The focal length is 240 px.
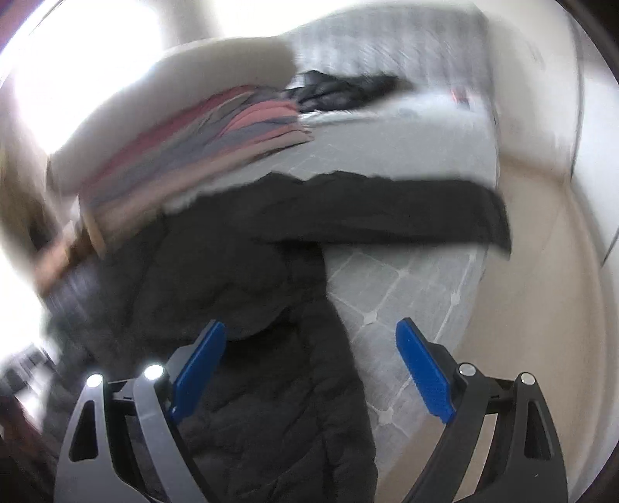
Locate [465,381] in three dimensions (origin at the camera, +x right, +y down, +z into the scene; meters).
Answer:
(0.057, 0.044, 0.066)

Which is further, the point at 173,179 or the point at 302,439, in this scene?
the point at 173,179

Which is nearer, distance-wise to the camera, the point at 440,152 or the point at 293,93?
the point at 440,152

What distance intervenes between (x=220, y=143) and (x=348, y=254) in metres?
0.610

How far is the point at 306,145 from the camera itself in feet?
2.614

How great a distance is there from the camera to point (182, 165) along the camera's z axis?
2.234ft

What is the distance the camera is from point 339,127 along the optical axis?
2.862 ft

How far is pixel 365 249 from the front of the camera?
365 millimetres

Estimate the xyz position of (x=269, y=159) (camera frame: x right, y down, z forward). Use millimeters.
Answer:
(-140, -343, 762)

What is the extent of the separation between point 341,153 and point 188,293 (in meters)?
0.595

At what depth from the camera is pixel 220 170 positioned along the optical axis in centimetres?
71.8

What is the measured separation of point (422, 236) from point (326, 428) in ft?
1.008

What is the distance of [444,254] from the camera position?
0.328 m

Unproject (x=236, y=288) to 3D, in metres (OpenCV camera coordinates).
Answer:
(-0.117, 0.043, 0.361)

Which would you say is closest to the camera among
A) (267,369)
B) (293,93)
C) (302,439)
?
(302,439)

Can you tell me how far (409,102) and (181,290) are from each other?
1.353 metres

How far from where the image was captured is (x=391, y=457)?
17.5cm

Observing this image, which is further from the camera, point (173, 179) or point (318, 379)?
point (173, 179)

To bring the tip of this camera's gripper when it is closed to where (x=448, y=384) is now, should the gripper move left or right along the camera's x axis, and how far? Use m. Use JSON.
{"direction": "right", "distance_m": 0.049}

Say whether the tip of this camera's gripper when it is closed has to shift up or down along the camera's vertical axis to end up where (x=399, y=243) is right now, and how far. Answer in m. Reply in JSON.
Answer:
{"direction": "up", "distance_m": 0.063}

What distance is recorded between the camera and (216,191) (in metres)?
0.617

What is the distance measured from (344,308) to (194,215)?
465 mm

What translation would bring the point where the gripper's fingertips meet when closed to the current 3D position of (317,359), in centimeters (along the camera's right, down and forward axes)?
(0.6, 6.7, 10.6)

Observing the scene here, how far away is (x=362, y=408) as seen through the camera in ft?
0.629

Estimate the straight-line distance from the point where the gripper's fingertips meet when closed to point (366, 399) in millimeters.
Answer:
148

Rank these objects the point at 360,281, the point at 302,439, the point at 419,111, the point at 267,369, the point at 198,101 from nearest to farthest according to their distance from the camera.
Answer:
the point at 302,439
the point at 267,369
the point at 360,281
the point at 198,101
the point at 419,111

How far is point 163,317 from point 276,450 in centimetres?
30.9
